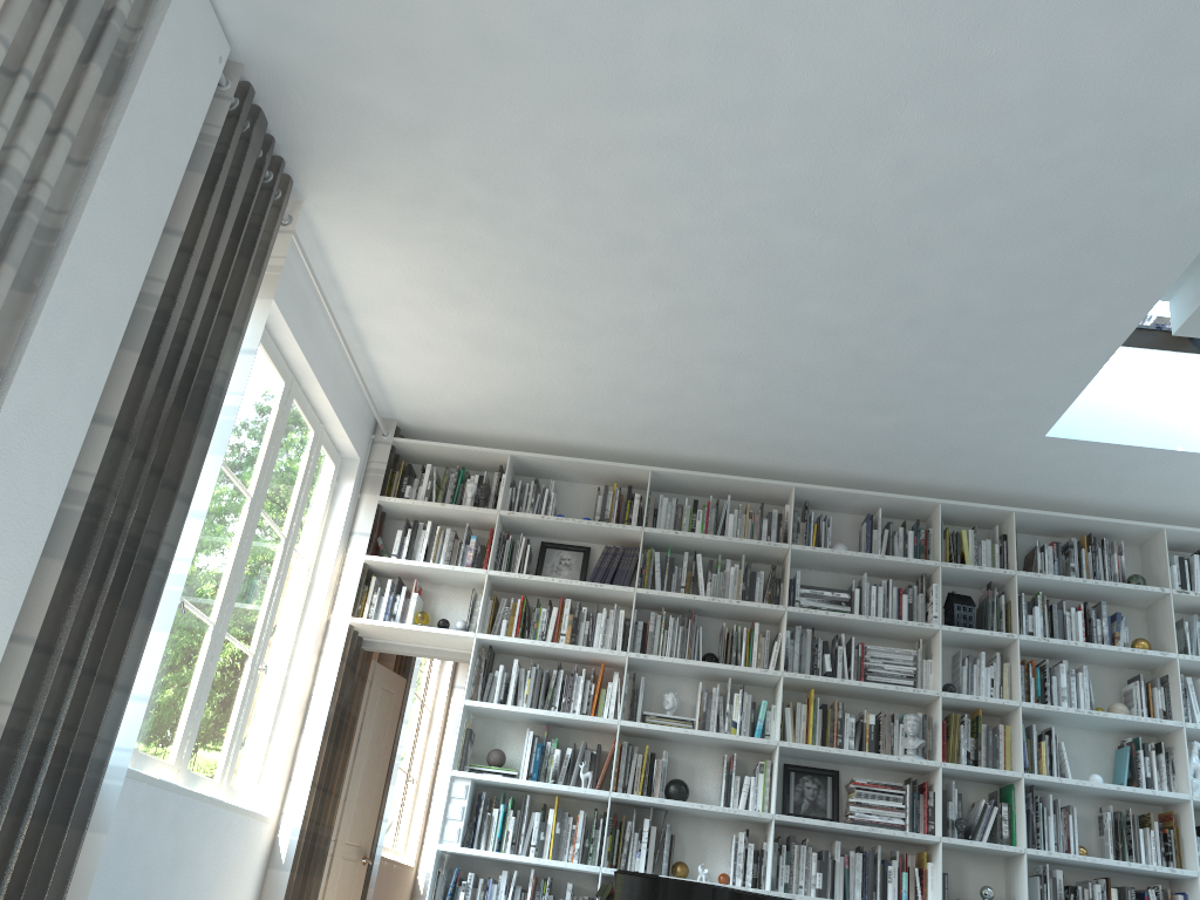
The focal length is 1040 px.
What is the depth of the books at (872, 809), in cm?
548.5
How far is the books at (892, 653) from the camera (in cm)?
583.0
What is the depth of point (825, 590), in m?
5.983
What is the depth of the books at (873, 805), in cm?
549.1
